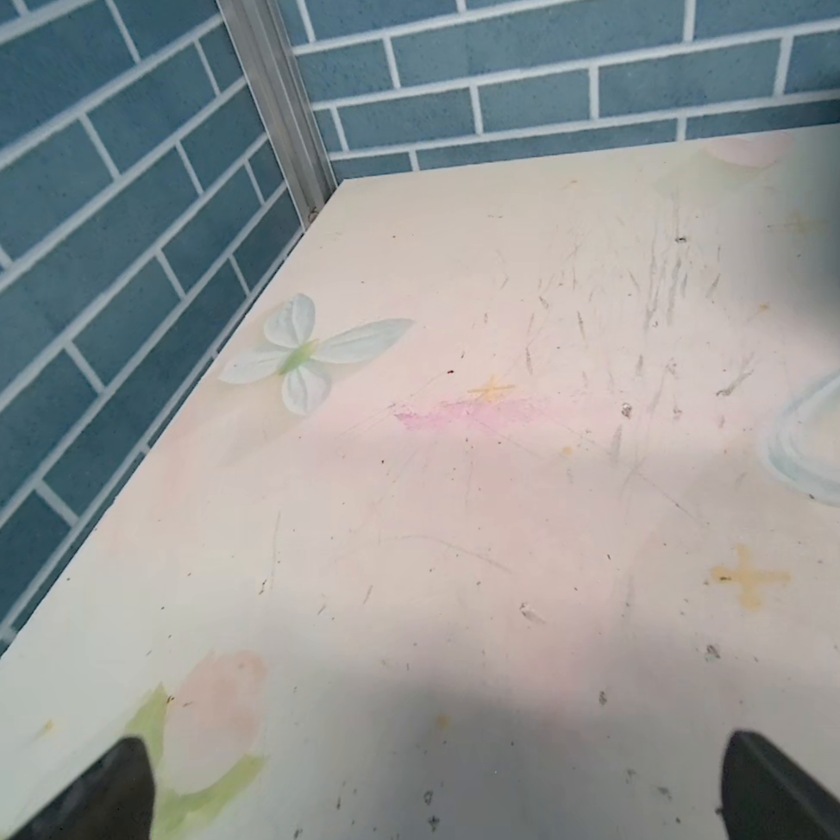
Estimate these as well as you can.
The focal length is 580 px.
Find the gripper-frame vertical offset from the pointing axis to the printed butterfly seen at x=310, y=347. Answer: 3.2 cm down.
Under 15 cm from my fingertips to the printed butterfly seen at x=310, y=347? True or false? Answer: False.
